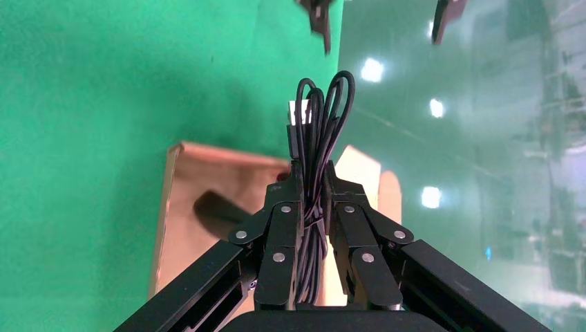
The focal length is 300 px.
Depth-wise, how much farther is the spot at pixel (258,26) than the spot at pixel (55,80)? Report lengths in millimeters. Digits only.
135
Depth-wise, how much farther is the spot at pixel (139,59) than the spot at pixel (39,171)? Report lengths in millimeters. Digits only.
58
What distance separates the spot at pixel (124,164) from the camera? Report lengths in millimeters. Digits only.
292
